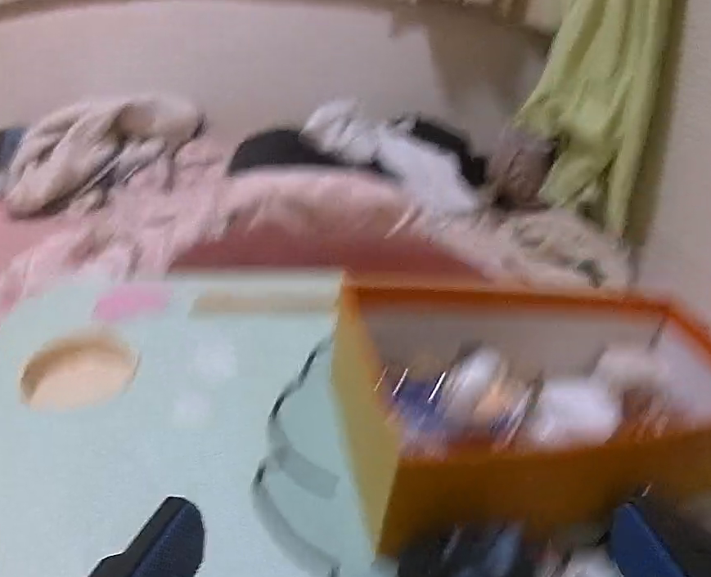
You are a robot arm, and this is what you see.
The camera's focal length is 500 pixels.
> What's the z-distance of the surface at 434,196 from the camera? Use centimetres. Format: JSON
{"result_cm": 116.2}
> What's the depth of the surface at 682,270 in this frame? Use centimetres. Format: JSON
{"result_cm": 95.7}
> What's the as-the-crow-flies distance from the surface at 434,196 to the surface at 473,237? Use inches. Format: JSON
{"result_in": 6.3}
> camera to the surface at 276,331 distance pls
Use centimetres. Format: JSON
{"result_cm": 33.1}
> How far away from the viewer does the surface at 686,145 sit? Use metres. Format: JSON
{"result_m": 0.925}
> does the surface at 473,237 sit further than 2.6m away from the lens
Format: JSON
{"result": false}
